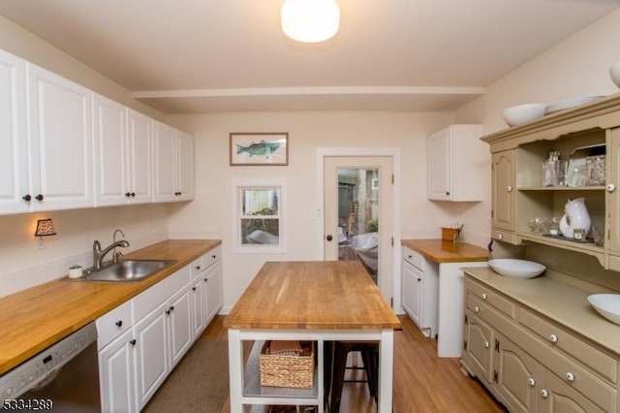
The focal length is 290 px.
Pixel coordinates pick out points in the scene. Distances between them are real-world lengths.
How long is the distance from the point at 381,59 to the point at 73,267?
2.79 metres

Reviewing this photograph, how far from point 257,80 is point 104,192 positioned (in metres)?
1.59

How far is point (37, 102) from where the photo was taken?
1.53 meters

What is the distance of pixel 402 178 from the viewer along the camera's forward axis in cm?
360

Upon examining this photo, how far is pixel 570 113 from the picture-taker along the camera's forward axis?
1635mm

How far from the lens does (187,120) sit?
11.8 feet

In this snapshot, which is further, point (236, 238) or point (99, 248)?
point (236, 238)

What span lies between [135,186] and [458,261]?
2.86m

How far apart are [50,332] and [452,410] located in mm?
2439

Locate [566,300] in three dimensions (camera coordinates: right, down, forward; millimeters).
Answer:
(1507, 550, 1715)

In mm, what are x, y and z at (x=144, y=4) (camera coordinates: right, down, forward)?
(-936, -1144, 1651)

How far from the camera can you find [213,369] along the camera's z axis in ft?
8.22

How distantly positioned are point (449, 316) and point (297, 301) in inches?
68.0

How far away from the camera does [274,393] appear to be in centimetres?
152

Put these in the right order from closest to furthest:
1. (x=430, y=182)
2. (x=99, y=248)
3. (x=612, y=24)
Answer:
1. (x=612, y=24)
2. (x=99, y=248)
3. (x=430, y=182)

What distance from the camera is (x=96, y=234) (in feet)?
7.98

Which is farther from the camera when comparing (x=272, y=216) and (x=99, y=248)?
(x=272, y=216)

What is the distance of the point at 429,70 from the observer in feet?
8.32

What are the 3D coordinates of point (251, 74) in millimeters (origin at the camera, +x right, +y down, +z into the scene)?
(-518, -1170, 2578)

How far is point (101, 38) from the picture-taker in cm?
199

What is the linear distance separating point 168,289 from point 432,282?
249cm

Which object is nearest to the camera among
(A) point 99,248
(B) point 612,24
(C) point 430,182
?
(B) point 612,24

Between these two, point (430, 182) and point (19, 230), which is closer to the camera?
point (19, 230)
